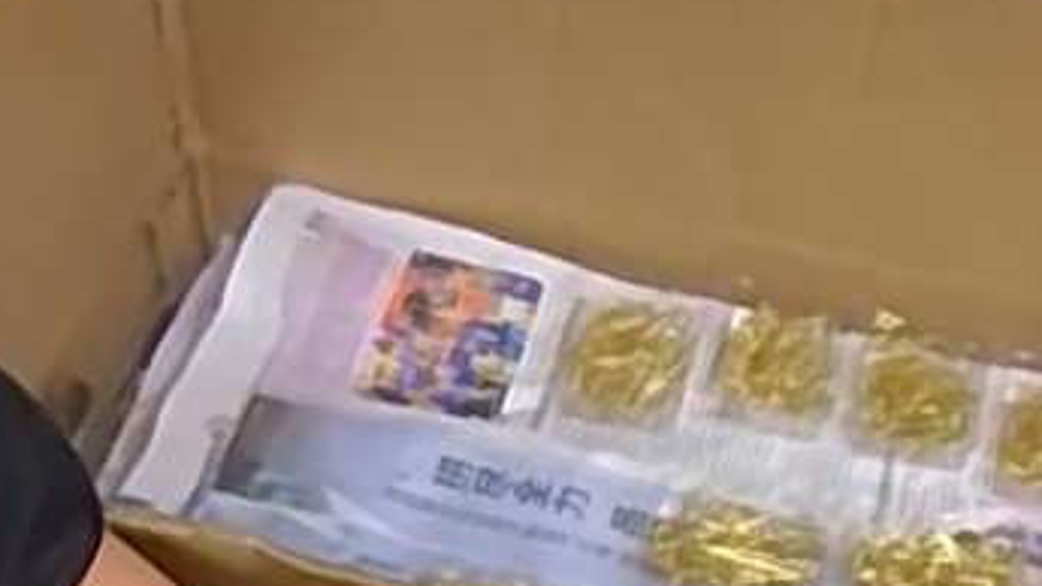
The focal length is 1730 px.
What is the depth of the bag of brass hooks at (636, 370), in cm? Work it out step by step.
Edge pixels: (556, 362), (693, 362)
Actual size ≈ 6.1 cm
Apparent size = 693 - 556 = 137 px
Depth = focal length * actual size / apparent size = 1730 * 6.1 / 137 = 77.0 cm
